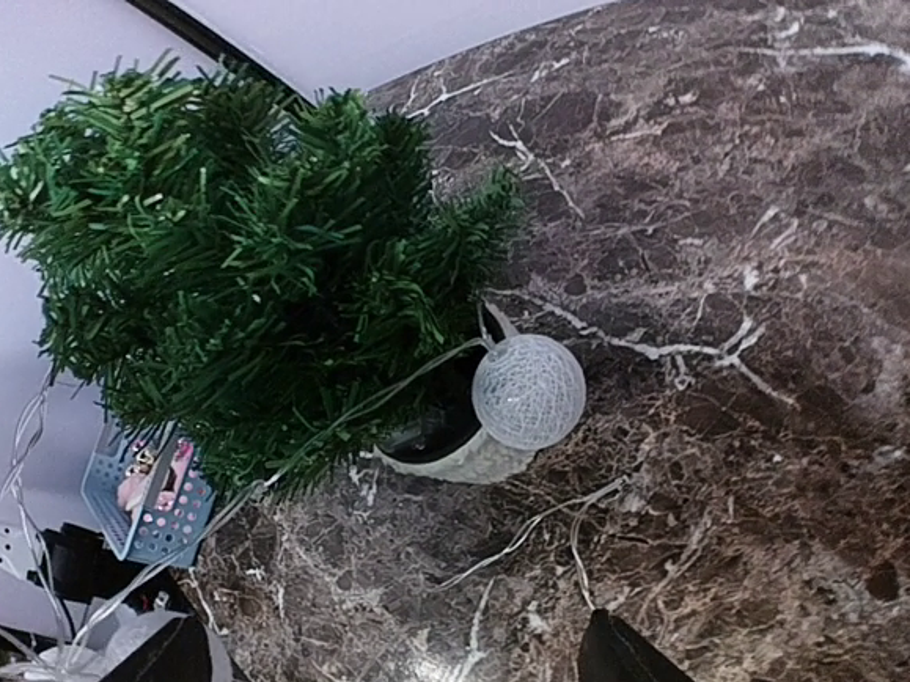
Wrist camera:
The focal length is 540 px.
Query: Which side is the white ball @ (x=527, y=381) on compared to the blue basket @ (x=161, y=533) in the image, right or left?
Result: Right.
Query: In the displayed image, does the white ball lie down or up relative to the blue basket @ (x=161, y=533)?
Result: Up.
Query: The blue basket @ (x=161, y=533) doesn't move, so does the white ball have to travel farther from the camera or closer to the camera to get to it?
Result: Farther.
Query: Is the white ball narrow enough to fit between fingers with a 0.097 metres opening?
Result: Yep.
